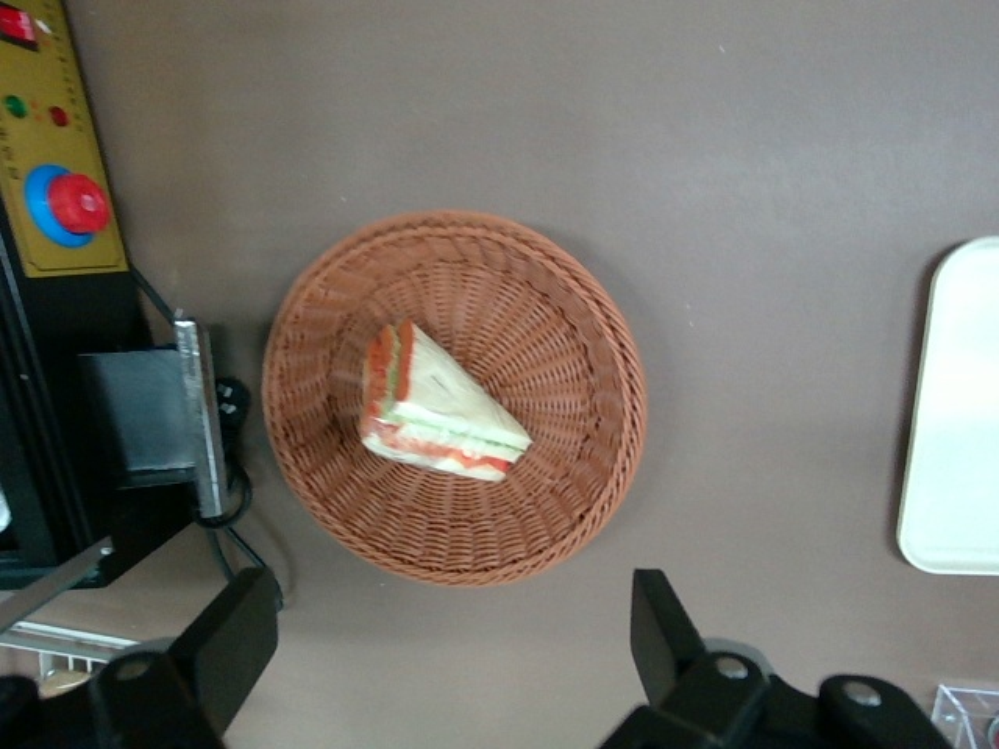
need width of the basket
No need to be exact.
0.30 m
